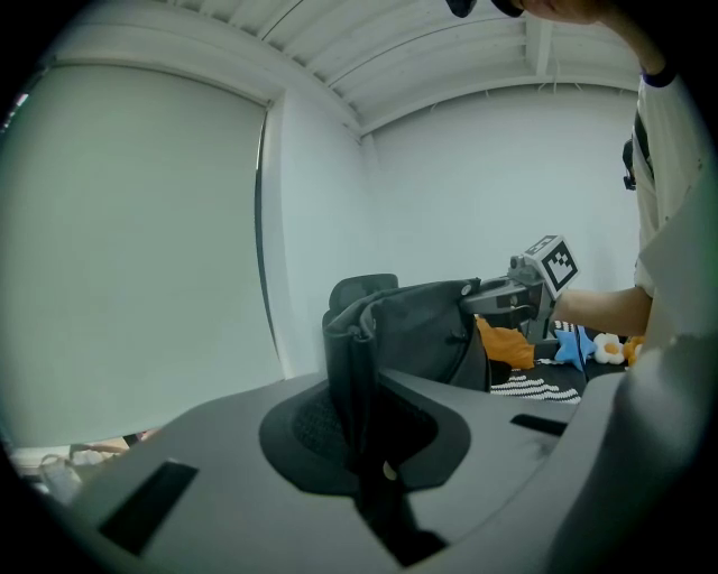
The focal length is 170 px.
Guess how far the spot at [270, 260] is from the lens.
The spot at [270, 260] is at a depth of 919 mm.
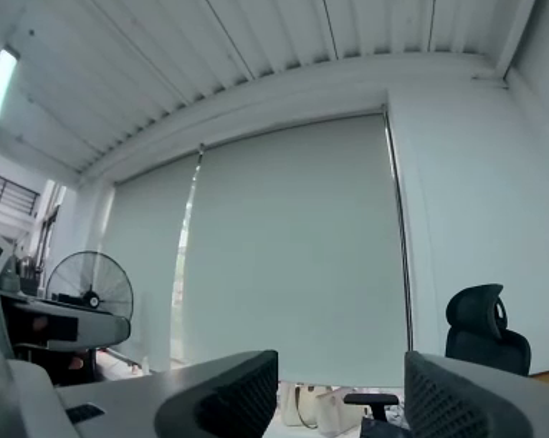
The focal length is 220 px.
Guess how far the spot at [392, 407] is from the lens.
The spot at [392, 407] is at a depth of 849 mm.
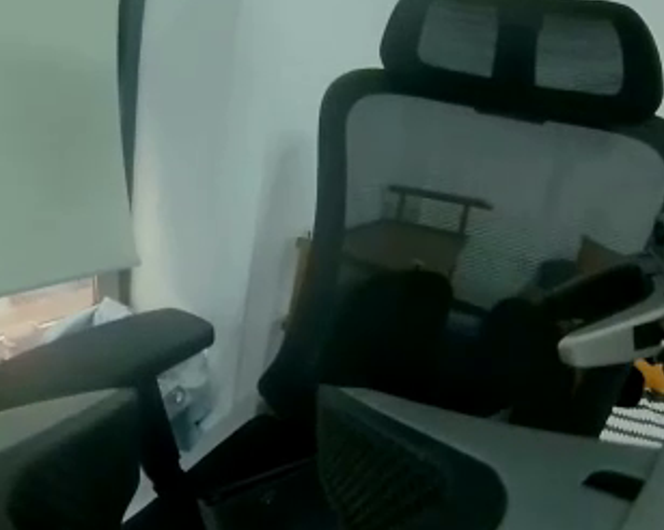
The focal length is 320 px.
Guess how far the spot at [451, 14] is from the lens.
The spot at [451, 14] is at a depth of 376 mm.
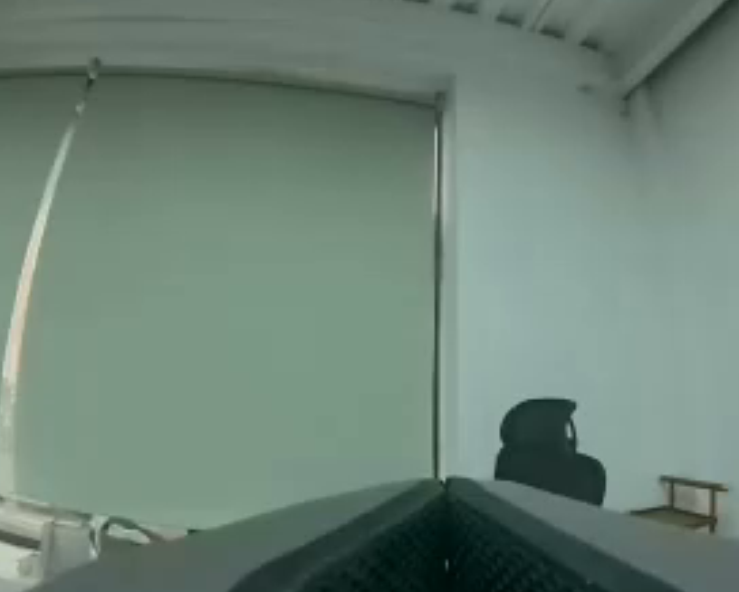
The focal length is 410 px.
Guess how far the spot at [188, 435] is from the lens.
The spot at [188, 435] is at a depth of 1621 mm.
